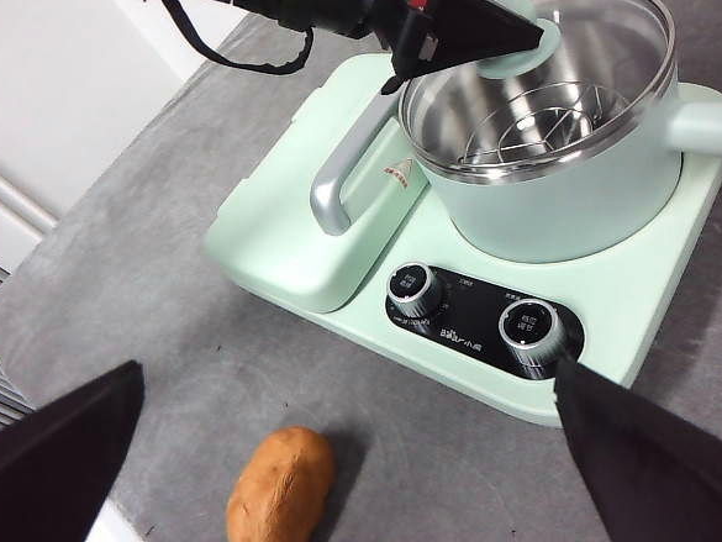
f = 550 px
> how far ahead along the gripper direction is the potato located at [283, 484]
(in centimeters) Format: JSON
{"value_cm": 17.1}
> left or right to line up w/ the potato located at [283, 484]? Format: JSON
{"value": "left"}
